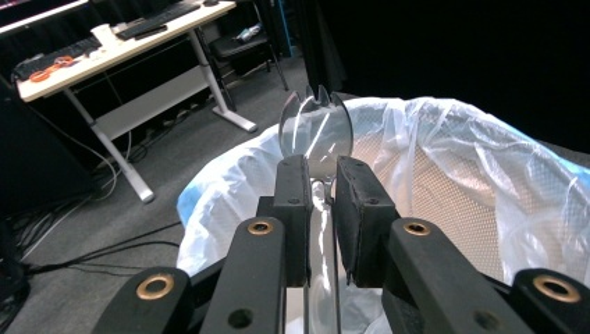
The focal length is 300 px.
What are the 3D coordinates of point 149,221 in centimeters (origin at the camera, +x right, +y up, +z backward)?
(-75.1, -28.2, -155.3)

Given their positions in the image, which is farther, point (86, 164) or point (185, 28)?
point (86, 164)

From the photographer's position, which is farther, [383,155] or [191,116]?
[191,116]

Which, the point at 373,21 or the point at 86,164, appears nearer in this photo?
the point at 373,21

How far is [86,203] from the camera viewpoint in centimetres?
177.4

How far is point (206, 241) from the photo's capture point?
7.94 inches

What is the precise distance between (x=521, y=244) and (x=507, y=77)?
2.952 feet

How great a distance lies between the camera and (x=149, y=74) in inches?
72.42

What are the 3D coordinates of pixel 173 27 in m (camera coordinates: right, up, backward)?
(-0.586, 0.674, -1.443)

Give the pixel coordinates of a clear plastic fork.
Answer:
(316, 132)

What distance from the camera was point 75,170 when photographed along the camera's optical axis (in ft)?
5.030

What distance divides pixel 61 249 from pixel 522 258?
6.311ft

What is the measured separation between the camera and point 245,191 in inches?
9.67

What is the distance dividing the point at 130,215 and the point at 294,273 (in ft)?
5.880

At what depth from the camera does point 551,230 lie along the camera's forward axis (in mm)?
180

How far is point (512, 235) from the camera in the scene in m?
0.205

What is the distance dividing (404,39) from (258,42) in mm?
1287

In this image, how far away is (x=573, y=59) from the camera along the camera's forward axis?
0.756 meters
